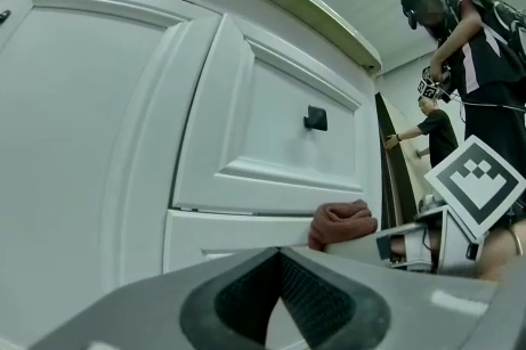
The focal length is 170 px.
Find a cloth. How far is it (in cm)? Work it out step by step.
Position in the image: (342, 225)
Endpoints: (332, 203), (345, 241)
Size in pixels = √((345 - 332)² + (241 - 203)²) = 40 px
Real size ≈ 4.1 cm
Distance = focal length × real size / size in pixels = 170 × 4.1 / 40 = 17.4 cm
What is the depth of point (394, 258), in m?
0.12
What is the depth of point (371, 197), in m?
0.27
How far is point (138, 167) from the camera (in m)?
0.11
